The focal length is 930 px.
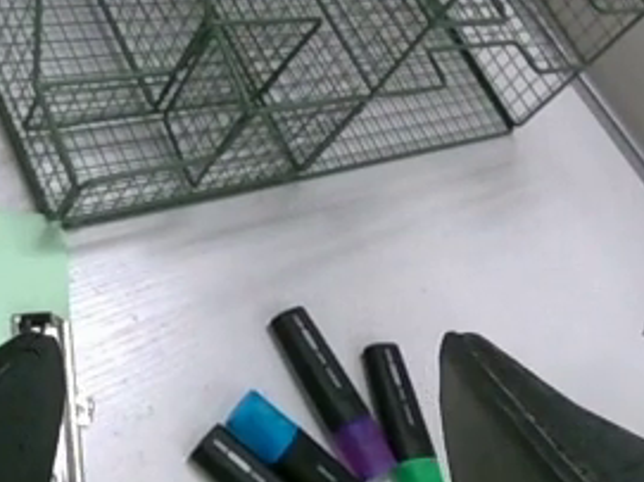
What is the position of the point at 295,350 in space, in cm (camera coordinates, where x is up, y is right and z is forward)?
(-6.1, -1.5, 52.0)

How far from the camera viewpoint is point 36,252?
1.580 feet

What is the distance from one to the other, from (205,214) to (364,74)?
0.201 m

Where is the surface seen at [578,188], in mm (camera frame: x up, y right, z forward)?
(42, 206, 757)

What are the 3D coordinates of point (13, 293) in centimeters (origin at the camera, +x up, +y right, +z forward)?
(-2.7, -15.6, 46.4)

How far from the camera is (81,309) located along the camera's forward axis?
47.9 centimetres

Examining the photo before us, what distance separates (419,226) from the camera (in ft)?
2.099

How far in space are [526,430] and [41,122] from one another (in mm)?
468

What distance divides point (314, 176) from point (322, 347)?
13.7 centimetres

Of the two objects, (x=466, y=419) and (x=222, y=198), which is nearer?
(x=466, y=419)

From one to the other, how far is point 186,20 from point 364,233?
18.7 cm

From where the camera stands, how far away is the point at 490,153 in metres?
0.723

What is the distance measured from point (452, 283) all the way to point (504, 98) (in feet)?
0.698

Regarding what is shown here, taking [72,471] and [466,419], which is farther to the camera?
[72,471]

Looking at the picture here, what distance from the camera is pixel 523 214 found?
70.5 cm

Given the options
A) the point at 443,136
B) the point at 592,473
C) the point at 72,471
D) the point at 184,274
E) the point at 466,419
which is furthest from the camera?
the point at 443,136

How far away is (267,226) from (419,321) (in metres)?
0.115

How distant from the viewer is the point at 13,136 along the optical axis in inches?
20.01

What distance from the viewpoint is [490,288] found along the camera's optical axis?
64.5cm

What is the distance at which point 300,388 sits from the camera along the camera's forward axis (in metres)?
0.525

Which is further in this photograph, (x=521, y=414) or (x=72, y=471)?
(x=72, y=471)

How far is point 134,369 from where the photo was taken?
478 millimetres

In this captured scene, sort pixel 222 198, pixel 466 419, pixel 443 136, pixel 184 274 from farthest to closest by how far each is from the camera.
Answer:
pixel 443 136
pixel 222 198
pixel 184 274
pixel 466 419
